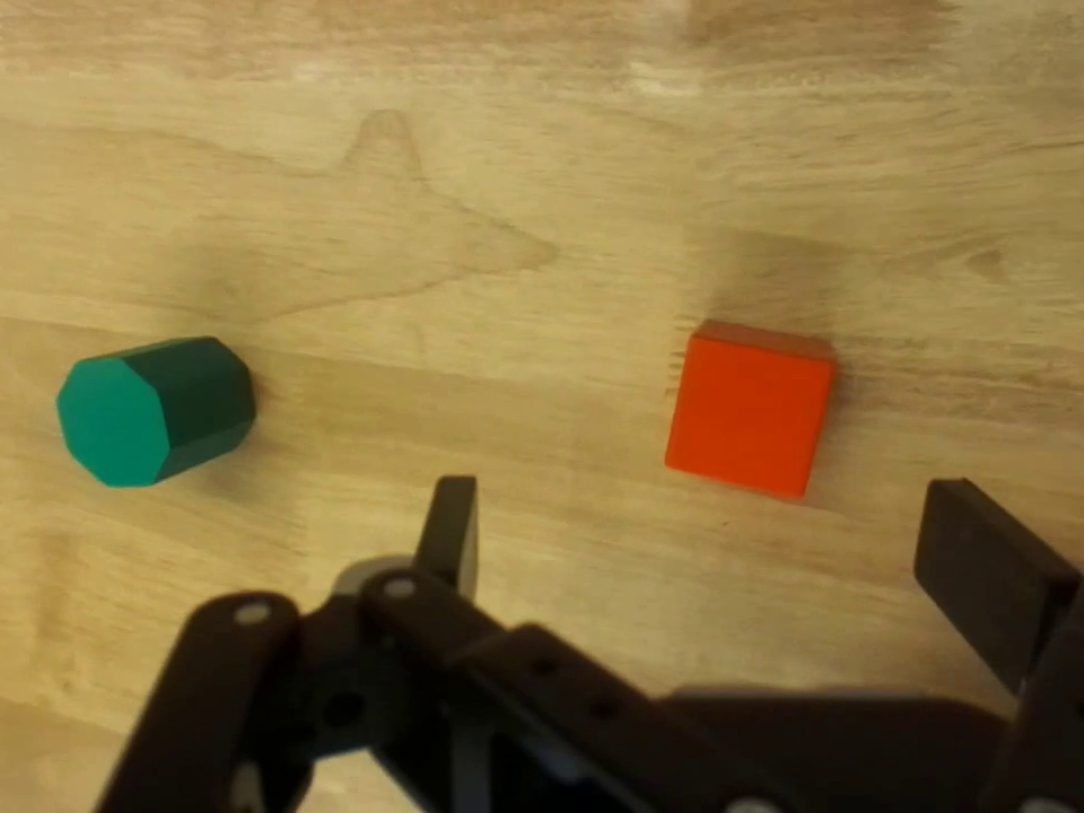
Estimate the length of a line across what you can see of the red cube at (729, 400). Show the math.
Physical size: about 3.2 cm
Endpoints: (679, 387), (822, 424)
Size in pixels = sqrt((822 - 679)^2 + (424 - 387)^2) = 148 px
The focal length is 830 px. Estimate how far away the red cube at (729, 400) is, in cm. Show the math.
Depth = focal length * physical size / size in pixels = 830 * 3.2 / 148 = 17.9 cm
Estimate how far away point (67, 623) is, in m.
0.31
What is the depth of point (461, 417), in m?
0.24
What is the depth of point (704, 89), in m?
0.20
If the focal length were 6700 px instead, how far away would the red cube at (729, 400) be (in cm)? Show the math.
Depth = focal length * physical size / size in pixels = 6700 * 3.2 / 148 = 144.9 cm
